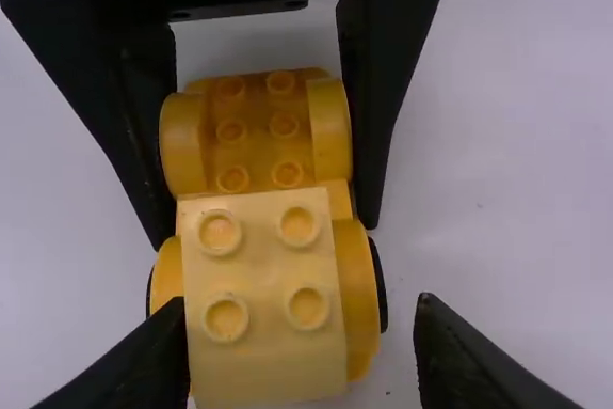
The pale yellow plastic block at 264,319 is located 1.1 centimeters from the end effector's fingertips.
